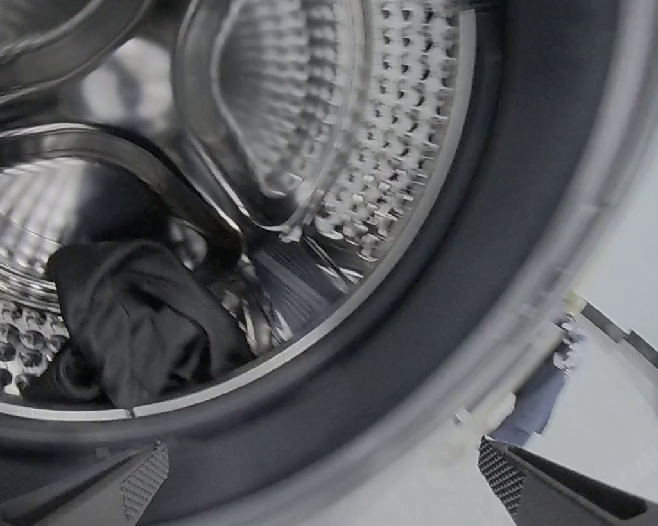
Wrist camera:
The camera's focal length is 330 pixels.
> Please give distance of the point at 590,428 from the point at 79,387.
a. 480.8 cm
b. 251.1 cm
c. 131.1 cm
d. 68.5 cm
c
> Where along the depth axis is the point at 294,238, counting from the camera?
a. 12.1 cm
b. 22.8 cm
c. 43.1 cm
c
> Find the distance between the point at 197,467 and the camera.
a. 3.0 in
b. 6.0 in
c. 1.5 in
b
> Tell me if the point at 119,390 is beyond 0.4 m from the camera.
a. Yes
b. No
b
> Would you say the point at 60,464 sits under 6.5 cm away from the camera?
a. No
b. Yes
a
